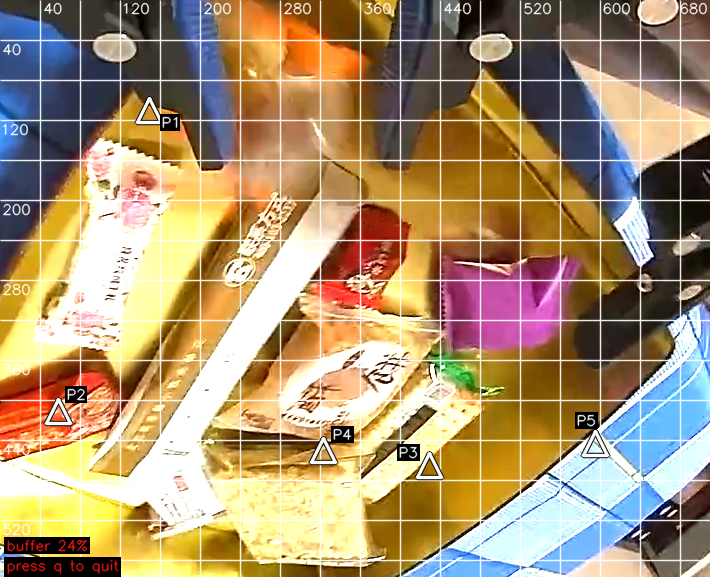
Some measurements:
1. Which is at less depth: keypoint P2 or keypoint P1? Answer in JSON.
{"value": "keypoint P1"}
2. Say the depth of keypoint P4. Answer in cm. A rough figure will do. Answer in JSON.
{"value_cm": 25}
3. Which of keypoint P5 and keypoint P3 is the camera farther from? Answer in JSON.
{"value": "keypoint P5"}
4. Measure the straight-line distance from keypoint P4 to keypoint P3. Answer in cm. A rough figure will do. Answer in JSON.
{"value_cm": 9}
